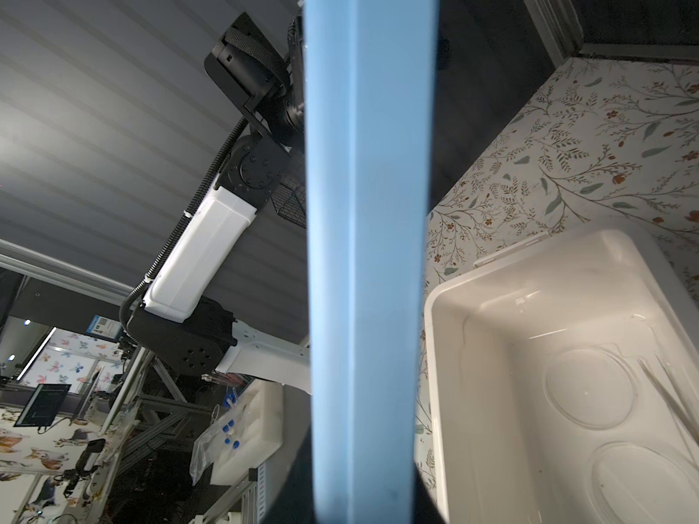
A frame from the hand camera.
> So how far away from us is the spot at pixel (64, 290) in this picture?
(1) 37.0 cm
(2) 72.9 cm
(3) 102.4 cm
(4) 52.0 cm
2
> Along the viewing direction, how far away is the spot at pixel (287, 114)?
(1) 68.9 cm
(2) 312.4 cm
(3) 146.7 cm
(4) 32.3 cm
4
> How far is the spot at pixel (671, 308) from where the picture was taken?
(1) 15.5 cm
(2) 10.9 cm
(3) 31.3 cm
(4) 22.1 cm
4
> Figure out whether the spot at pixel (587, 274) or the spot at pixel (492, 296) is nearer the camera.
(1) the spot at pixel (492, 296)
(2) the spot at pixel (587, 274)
2
